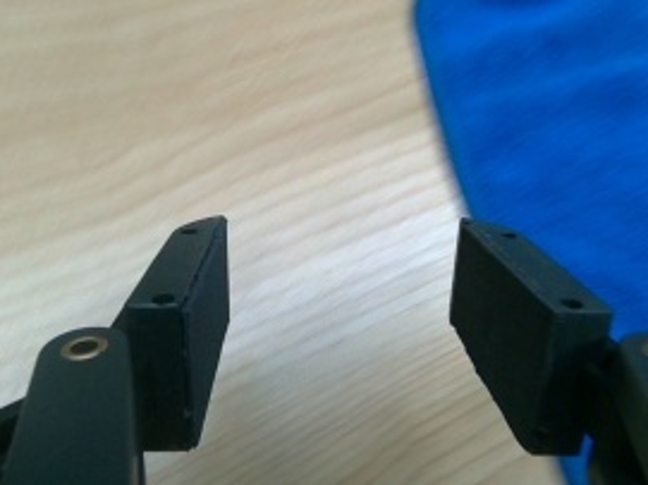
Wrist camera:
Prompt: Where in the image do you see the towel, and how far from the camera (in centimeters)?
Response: x=646, y=123, 19 cm

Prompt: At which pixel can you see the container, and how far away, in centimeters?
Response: This photo doesn't show any container.

